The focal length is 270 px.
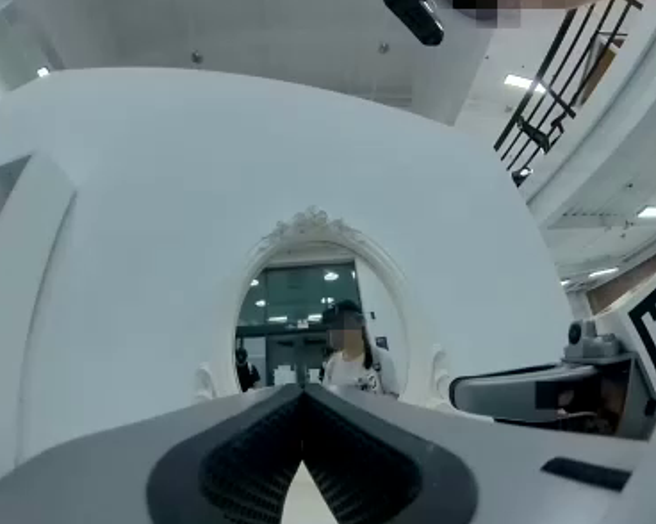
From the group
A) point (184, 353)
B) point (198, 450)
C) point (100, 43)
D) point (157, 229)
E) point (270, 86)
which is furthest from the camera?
point (100, 43)

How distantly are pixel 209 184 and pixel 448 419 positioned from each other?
0.979m

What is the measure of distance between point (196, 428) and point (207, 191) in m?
0.929

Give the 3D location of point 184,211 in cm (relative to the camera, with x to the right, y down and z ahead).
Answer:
(-48.6, -17.2, 82.4)

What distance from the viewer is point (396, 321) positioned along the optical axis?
2.434 feet

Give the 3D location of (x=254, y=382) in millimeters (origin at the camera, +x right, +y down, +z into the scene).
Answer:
(-184, 311, 642)

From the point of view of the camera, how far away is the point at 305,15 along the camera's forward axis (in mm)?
3021

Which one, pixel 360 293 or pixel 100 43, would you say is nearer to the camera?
pixel 360 293

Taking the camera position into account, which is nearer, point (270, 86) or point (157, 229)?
point (157, 229)

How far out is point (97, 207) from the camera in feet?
2.651

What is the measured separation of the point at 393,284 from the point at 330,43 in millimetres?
4311

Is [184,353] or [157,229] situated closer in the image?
[184,353]

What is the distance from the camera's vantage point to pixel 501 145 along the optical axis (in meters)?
3.192

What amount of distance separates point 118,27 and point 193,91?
3.908 metres

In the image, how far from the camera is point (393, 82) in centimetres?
393.5

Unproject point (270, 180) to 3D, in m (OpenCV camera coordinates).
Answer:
(-0.200, -0.285, 0.897)

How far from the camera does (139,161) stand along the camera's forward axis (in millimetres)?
917

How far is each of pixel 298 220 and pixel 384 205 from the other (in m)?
0.307

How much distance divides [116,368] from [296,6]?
180.67 inches

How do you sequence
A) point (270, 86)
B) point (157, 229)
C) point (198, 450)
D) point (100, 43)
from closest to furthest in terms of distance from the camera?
point (198, 450) → point (157, 229) → point (270, 86) → point (100, 43)

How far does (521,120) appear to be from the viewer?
2.838 m

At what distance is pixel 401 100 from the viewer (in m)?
4.212

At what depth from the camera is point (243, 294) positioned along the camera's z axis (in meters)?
0.697
